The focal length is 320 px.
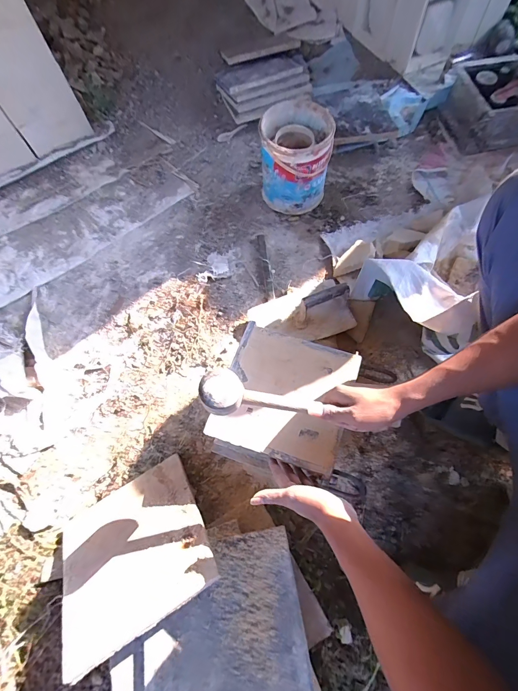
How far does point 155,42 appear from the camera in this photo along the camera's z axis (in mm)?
1241

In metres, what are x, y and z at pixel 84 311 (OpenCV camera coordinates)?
(-0.440, -0.081, 0.832)

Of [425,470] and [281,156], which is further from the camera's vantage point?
[281,156]

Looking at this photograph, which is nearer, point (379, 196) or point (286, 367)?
point (286, 367)

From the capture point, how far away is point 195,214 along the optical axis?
0.94 metres

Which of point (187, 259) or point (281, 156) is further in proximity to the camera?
point (187, 259)

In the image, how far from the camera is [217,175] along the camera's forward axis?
999 millimetres

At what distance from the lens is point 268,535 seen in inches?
20.50

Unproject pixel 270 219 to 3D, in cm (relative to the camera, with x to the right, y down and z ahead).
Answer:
(3.5, -35.1, 92.0)

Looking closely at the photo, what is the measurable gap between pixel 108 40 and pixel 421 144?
1222 millimetres

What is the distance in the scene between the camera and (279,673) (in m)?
0.43

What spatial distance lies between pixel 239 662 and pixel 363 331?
649 mm

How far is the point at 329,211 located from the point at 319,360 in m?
0.53

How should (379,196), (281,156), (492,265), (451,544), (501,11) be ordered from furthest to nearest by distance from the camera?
(501,11) → (379,196) → (281,156) → (451,544) → (492,265)

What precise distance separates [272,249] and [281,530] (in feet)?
2.20

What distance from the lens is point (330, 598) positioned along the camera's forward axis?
20.91 inches

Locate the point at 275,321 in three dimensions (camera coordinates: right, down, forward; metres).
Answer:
(0.042, -0.051, 0.752)

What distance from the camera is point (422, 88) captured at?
3.675 feet

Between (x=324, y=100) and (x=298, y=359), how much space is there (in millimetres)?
997

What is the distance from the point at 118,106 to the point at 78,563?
132.8 centimetres

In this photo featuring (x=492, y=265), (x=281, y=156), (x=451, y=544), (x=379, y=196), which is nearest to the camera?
(x=492, y=265)

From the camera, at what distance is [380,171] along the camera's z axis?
3.258 ft

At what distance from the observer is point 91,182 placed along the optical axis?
1.04 meters
